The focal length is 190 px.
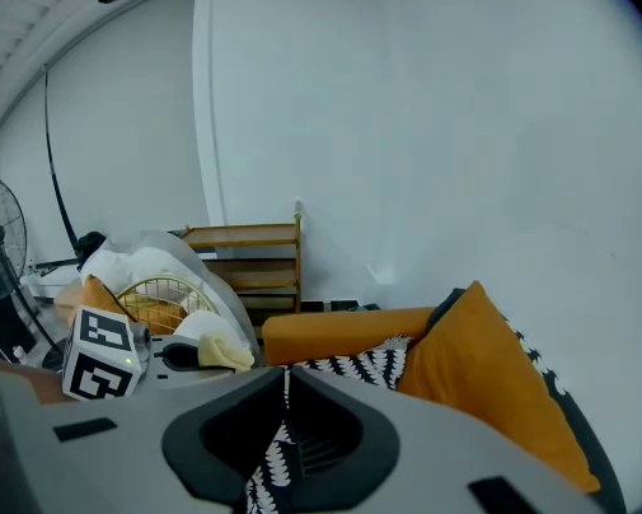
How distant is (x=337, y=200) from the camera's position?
1117 mm

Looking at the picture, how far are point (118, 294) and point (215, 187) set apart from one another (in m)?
0.79

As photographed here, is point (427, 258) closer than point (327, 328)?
No

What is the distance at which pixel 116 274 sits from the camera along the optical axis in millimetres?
435

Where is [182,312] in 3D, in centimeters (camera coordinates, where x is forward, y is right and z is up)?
(58.5, -51.2, -20.2)

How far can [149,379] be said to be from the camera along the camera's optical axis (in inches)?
4.97

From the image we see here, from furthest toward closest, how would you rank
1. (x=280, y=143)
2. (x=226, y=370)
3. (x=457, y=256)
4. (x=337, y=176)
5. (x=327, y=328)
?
(x=337, y=176)
(x=280, y=143)
(x=457, y=256)
(x=327, y=328)
(x=226, y=370)

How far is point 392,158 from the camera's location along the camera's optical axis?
1.03 metres

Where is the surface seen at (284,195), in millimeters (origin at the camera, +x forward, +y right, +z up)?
(1069, -205, 356)

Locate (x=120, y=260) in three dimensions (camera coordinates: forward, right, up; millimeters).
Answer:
(450, -678, 4)

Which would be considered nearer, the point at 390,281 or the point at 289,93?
the point at 289,93

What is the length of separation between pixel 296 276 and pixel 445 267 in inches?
26.00

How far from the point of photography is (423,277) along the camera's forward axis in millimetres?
869

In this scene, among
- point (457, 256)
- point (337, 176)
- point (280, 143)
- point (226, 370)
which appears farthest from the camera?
point (337, 176)

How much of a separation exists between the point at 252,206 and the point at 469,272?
3.578 ft

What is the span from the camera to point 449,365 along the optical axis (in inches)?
15.38

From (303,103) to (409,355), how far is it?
120.3 cm

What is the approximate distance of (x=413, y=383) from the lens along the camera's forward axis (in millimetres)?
457

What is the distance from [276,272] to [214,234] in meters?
0.40

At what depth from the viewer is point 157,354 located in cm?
15.9

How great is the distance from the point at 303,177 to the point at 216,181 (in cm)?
49.2

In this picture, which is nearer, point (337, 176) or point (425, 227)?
point (425, 227)

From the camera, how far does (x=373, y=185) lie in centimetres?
109.5
